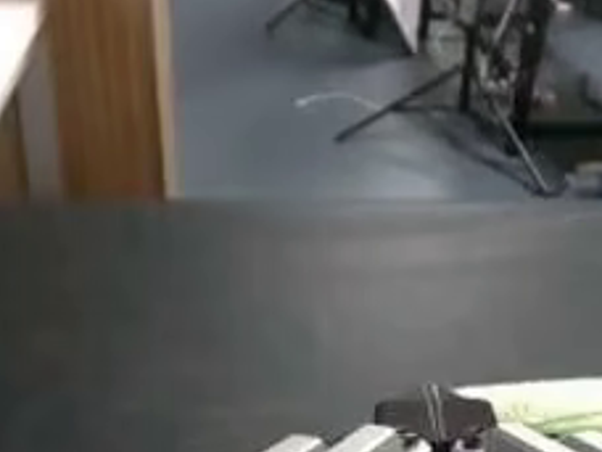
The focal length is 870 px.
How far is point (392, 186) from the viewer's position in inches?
89.25

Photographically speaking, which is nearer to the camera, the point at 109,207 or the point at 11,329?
the point at 11,329

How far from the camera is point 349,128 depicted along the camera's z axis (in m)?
2.49

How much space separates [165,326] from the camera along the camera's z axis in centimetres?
46.7

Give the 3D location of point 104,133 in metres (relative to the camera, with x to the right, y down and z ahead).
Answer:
(-0.242, -0.116, 1.112)

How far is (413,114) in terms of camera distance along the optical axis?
2672 mm

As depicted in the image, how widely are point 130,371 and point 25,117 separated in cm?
75.0

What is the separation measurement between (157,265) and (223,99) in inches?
89.78

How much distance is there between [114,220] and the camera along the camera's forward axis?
0.56 meters

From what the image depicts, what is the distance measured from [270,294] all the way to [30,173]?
2.443ft

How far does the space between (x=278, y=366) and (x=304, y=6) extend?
333.3cm

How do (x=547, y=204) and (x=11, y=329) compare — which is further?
(x=547, y=204)

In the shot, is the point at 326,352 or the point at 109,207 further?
the point at 109,207

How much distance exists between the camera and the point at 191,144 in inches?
96.97

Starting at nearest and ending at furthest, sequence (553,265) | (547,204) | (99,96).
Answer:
(553,265), (547,204), (99,96)

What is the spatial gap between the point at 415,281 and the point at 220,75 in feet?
8.14

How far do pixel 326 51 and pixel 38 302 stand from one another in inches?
108.80

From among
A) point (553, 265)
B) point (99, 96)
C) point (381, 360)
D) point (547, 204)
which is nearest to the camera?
point (381, 360)

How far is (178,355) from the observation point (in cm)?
44.9

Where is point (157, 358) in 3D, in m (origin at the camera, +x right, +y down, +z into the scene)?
(-0.071, 0.066, 0.447)

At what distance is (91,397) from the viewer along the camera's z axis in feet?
1.38

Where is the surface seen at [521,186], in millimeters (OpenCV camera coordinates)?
(594, -106, 2282)

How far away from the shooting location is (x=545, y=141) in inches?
99.08
